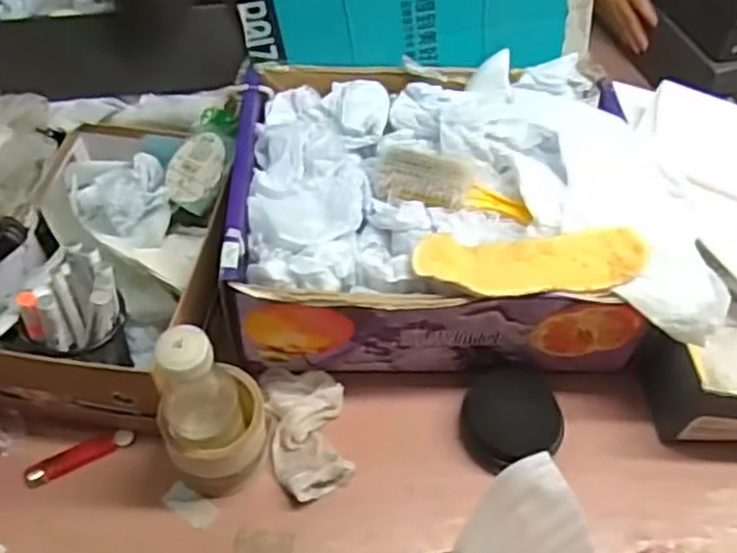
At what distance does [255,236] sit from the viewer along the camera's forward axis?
2.182ft

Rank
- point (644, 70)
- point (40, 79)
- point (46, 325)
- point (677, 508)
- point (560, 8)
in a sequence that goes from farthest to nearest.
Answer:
point (644, 70), point (40, 79), point (560, 8), point (677, 508), point (46, 325)

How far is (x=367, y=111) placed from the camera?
30.49 inches

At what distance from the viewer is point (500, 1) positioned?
0.758 m

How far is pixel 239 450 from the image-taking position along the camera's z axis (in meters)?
0.600

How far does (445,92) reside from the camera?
0.785 meters

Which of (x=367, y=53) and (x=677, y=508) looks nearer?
(x=677, y=508)

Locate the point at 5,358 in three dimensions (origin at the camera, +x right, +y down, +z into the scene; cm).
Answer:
(-32.4, 7.3, 64.3)

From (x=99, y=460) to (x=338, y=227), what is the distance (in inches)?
12.02

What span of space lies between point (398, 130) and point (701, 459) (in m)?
0.438

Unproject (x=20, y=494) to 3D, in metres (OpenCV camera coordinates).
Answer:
(-0.304, 0.191, 0.629)

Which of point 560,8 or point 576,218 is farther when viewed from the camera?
point 560,8

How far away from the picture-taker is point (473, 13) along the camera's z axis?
2.513ft

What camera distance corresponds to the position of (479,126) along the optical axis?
28.46 inches

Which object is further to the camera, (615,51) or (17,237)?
(615,51)

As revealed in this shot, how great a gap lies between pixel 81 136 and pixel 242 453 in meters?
0.426

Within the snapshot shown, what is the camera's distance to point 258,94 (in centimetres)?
76.7

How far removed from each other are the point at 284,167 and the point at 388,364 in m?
0.220

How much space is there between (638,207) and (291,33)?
39.5cm

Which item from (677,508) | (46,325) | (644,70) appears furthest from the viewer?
(644,70)

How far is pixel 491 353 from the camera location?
69.8 centimetres

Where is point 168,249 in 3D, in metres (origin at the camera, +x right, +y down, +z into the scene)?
(-0.205, -0.027, 0.739)

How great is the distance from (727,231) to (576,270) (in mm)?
297
